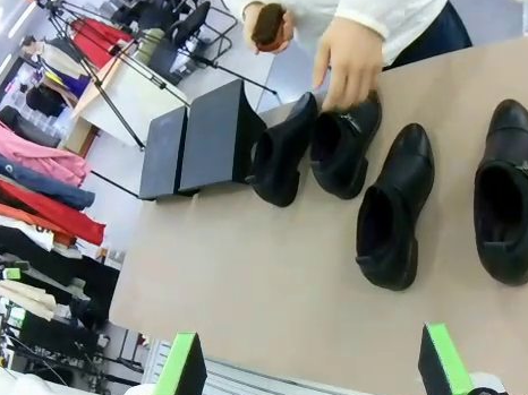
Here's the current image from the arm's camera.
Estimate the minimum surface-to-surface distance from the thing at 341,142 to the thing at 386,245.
7.0 cm
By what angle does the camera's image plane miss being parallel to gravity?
36°
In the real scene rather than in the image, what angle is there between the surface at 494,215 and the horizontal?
42°
